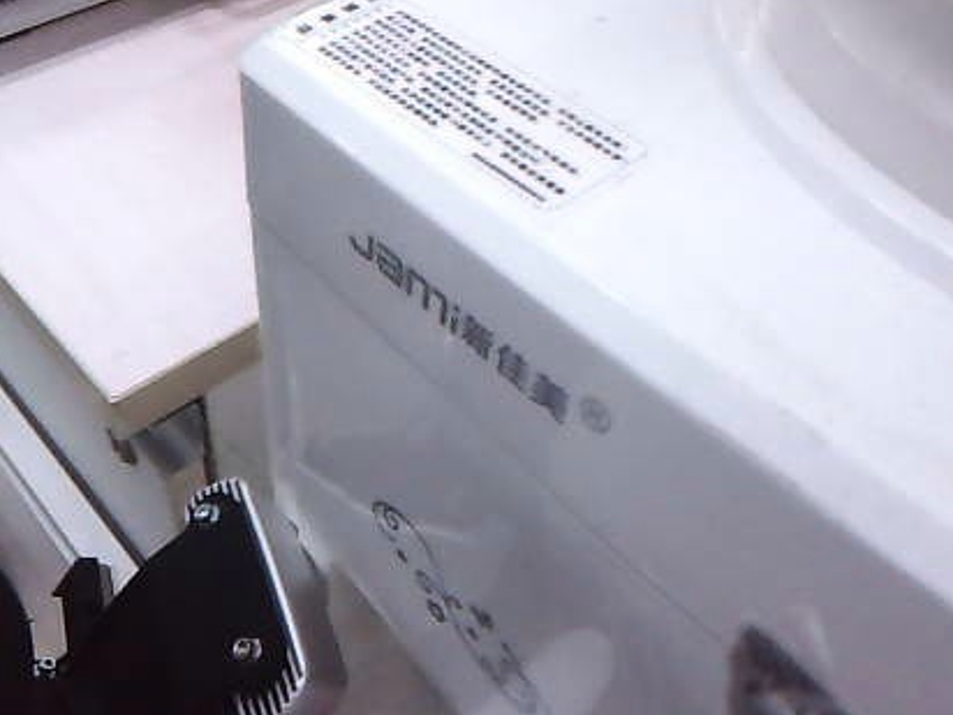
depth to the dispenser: 7 inches
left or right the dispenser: Right
